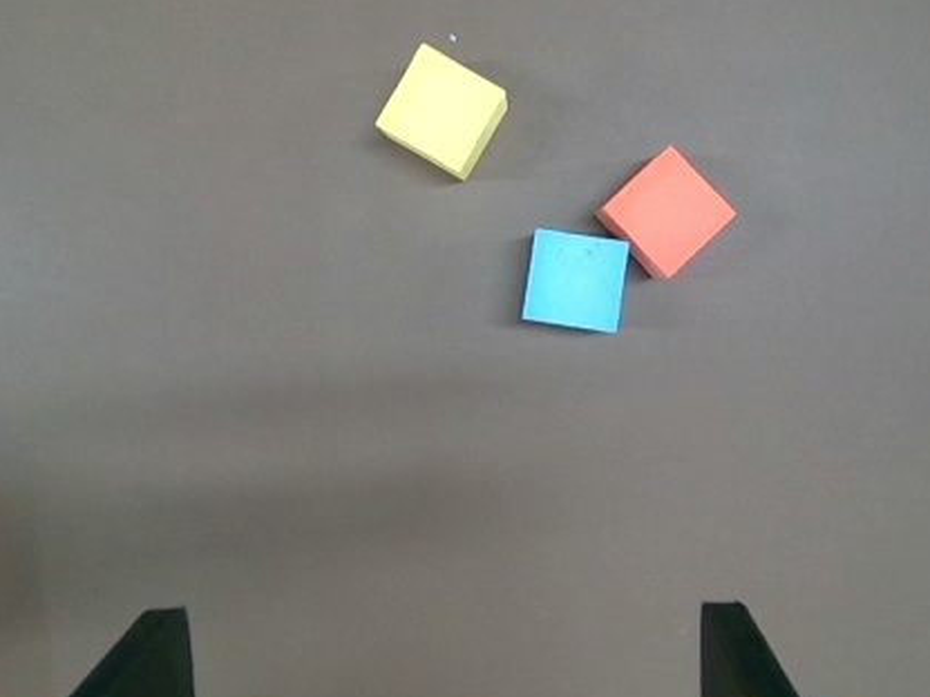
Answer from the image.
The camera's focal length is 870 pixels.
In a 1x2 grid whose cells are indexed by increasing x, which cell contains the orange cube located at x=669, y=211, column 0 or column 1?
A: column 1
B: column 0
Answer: A
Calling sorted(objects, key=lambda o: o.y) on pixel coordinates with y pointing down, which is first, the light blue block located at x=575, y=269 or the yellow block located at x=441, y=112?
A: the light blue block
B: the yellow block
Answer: B
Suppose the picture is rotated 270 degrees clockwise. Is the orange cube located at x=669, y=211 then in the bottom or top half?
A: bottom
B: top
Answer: B
